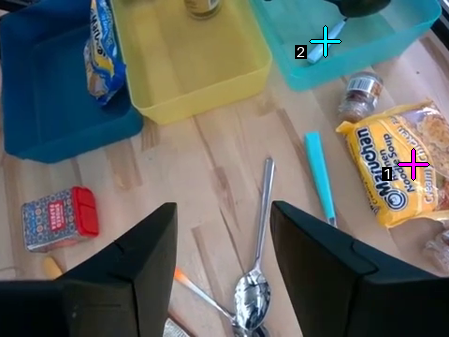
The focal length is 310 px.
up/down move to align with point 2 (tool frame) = up: 7.0 centimetres
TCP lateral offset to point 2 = right: 16.5 centimetres
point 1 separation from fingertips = 31.3 centimetres
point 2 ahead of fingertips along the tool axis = 37.3 centimetres
